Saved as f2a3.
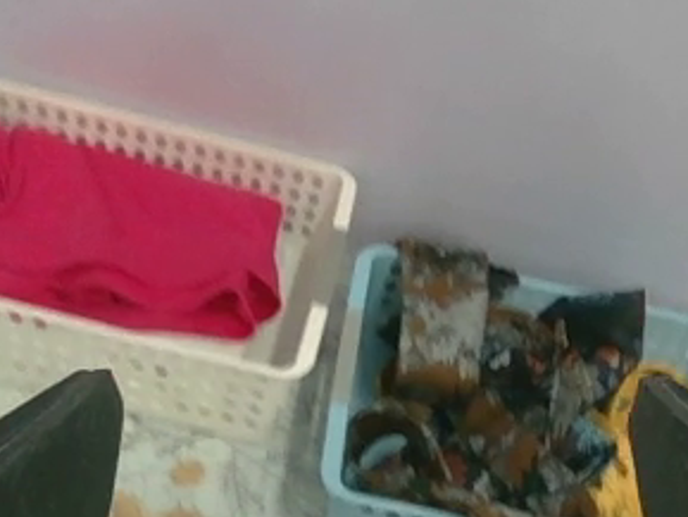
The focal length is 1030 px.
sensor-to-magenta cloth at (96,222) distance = 70 centimetres
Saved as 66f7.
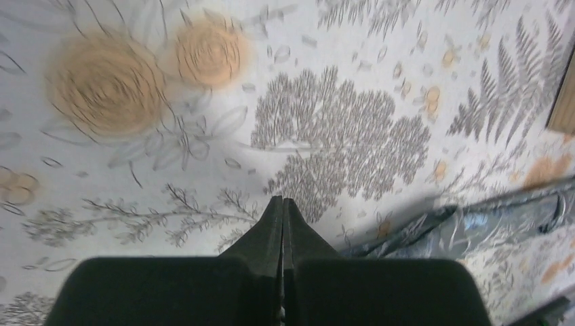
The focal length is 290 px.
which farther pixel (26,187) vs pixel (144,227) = Pixel (144,227)
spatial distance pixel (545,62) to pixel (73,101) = 31 centimetres
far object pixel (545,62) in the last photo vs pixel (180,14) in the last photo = Pixel (545,62) in the last photo
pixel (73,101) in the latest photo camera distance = 11 centimetres
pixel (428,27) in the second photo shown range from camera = 17 centimetres
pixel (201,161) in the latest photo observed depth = 14 centimetres
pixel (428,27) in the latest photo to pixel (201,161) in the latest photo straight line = 15 centimetres
